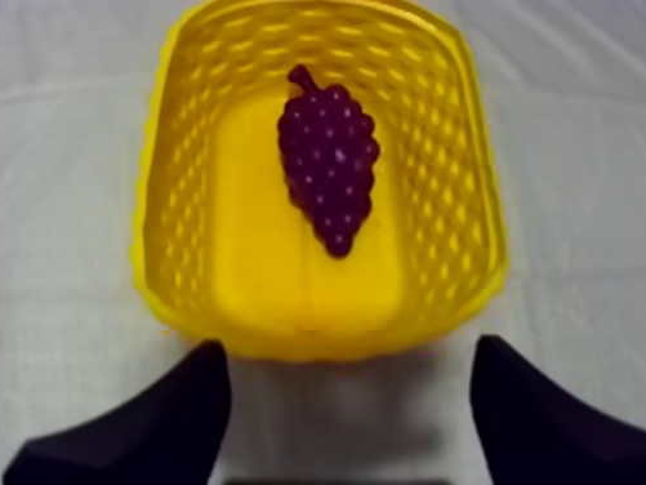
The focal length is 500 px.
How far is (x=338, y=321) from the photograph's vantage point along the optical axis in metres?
0.32

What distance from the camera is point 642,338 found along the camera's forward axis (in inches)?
13.01

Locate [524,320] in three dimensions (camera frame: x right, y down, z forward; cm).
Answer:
(14.0, 5.5, 32.9)

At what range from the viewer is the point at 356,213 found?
1.007 ft

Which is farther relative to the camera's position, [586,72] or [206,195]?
[586,72]

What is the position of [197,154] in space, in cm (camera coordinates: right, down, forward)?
(-8.1, -5.7, 31.4)

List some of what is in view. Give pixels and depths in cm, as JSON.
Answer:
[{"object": "yellow basket", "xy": [194, 207], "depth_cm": 30.1}]

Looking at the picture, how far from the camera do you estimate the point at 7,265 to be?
0.31m

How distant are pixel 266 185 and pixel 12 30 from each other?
304 millimetres

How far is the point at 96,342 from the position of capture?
0.988ft

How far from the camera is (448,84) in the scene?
29.0 cm

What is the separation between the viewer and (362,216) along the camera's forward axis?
0.31m

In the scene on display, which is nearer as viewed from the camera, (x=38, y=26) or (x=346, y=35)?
(x=346, y=35)

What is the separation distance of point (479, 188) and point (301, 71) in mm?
149

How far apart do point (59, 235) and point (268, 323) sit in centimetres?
16.3

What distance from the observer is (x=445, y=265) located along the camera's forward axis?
0.934ft

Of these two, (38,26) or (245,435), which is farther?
(38,26)

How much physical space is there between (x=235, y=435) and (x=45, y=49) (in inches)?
13.94
